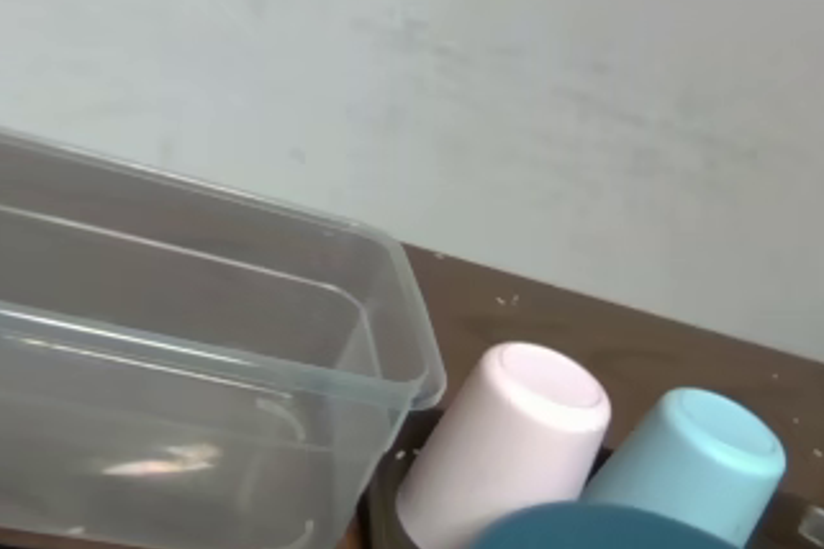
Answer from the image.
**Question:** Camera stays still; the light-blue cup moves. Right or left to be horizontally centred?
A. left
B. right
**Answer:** A. left

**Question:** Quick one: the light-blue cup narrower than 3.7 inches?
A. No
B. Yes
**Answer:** B. Yes

